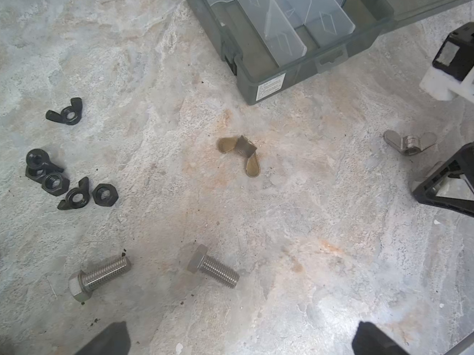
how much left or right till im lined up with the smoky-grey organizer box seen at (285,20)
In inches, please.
Roughly 2 inches to the right for the smoky-grey organizer box seen at (285,20).

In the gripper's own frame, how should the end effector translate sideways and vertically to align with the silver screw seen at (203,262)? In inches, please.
To center the silver screw seen at (203,262) on the tool axis, the gripper moves 1 inch to the left and 3 inches down.

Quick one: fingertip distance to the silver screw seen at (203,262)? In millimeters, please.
149 millimeters.

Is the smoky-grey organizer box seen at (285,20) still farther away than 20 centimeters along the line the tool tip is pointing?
yes

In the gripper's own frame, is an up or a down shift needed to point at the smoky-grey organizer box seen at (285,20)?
To aim directly at the smoky-grey organizer box seen at (285,20), the end effector must shift, in its own frame, up.

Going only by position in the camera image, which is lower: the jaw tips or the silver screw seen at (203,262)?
The jaw tips are lower in the camera image.

